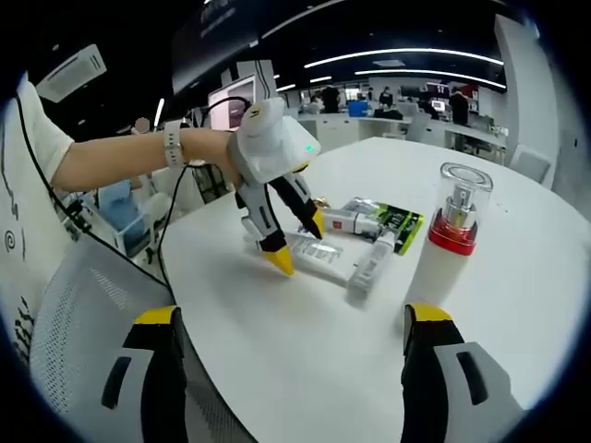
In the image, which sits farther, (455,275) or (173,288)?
(173,288)

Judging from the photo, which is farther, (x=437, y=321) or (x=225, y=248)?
(x=225, y=248)

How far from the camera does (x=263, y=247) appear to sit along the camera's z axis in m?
0.22

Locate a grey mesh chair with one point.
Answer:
(78,323)

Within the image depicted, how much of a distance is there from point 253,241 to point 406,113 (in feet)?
10.99

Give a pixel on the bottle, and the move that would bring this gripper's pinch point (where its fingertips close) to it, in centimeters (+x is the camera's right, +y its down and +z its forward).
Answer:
(452,249), offset (9.4, -3.7, -3.3)

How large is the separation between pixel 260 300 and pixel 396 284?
0.18 meters

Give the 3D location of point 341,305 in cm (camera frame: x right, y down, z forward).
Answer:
(5.8, 9.9, 21.1)

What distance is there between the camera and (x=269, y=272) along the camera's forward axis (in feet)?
0.92

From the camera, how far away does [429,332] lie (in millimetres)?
61

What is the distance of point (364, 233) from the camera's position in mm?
304

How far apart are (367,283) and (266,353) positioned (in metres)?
0.13

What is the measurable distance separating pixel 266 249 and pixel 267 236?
16 mm

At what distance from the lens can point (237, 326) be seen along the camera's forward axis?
0.681ft

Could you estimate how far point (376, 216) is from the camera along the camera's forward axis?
0.34 m

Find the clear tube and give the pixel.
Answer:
[319, 254]

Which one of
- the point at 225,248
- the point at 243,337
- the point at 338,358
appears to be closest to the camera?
the point at 338,358

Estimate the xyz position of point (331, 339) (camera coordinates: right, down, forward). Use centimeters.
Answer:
(4.1, 12.4, 17.8)

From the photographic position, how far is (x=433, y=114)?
8.908ft

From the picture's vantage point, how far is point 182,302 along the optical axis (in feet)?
0.81
